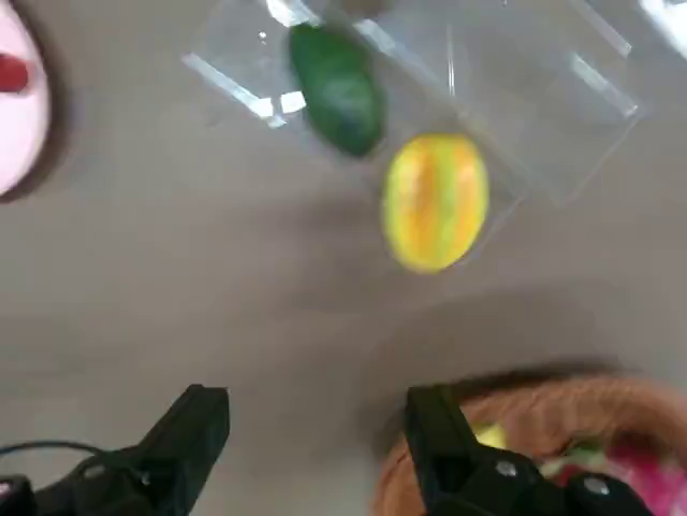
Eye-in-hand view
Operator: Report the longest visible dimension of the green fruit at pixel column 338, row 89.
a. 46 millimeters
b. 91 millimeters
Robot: b
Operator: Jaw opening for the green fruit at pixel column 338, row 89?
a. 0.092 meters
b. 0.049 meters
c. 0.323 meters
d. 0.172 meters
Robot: b
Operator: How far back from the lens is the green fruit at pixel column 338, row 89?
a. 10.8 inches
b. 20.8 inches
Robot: a
